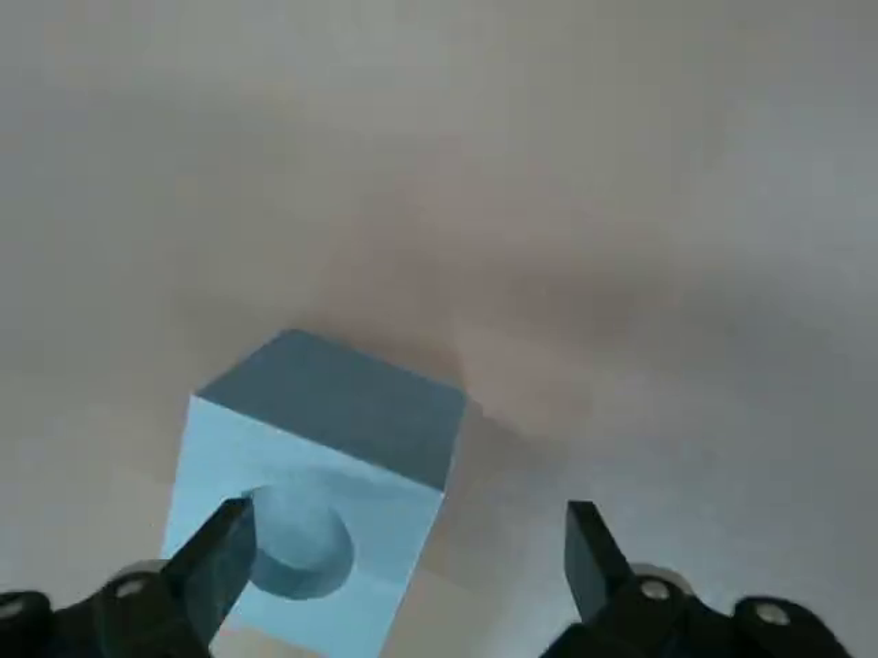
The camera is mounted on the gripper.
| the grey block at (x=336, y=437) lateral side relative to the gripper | Left |
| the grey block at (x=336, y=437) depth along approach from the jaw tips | 3 cm |
